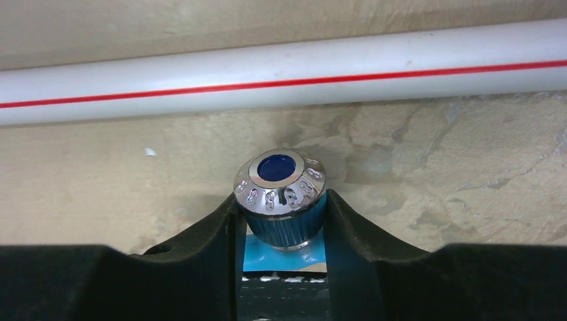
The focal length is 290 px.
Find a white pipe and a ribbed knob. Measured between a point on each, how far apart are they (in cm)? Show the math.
White pipe: pixel (505, 58), depth ≈ 10.2 cm
Ribbed knob: pixel (280, 194), depth ≈ 10.7 cm
Difference across the image ≈ 9.4 cm
Depth difference = 10.7 - 10.2 = 0.5 cm
Distance = √(difference across the image² + depth difference²) = √(9.4² + 0.5²) = 9.4 cm
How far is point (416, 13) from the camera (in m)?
0.118
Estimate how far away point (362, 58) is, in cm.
10.7
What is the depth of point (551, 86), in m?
0.107
